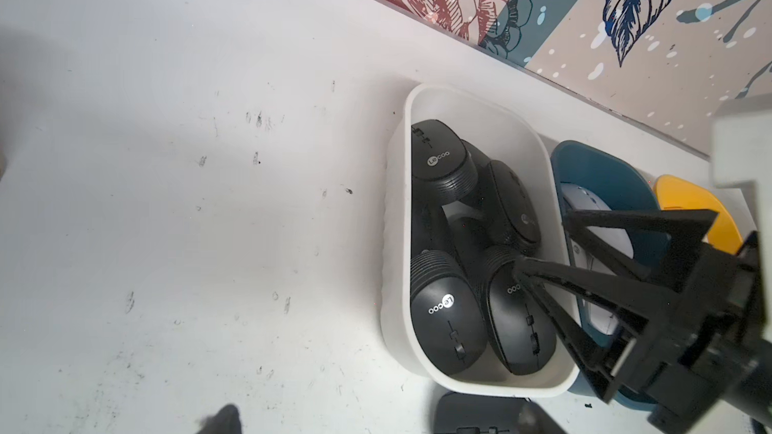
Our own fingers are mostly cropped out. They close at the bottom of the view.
Would moving the gripper 4 in in its pointing direction leave it still before the white box at 395,253? Return a boolean.

true

Sideways move to line up with the white box at 395,253, please. Report lengths in inches.

It's 0.5 in to the right.

